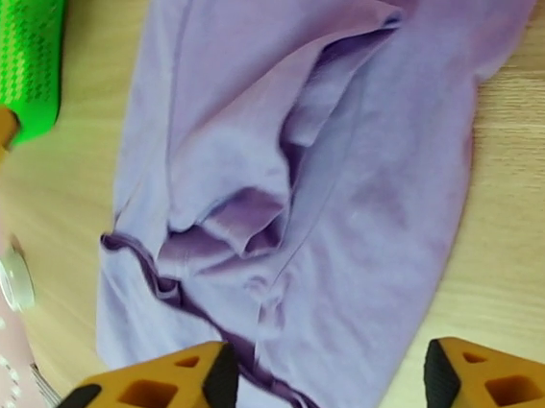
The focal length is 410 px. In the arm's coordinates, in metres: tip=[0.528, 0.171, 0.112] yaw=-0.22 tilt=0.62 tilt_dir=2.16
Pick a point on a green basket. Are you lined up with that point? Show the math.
Green basket: at (11, 31)
Spot straight below the gripper: (429, 255)
Gap right in the picture ≈ -0.333 m
Gap up in the picture ≈ 0.156 m
Picture right, in the arm's axes = (cos(yaw), sin(yaw)) = (cos(-0.22), sin(-0.22)) = (0.976, -0.218)
Picture up, in the arm's axes = (-sin(yaw), cos(yaw)) = (0.218, 0.976)
Move = gap right × picture right + gap up × picture up = -0.333 × (0.976, -0.218) + 0.156 × (0.218, 0.976) = (-0.291, 0.225) m
New position = tip + move = (0.528, 0.171) + (-0.291, 0.225) = (0.237, 0.396) m
Length of the move = √((-0.291)² + 0.225²) = 0.368 m
Lined up (within 0.02 m)? 0.368 ≥ 0.02, so no
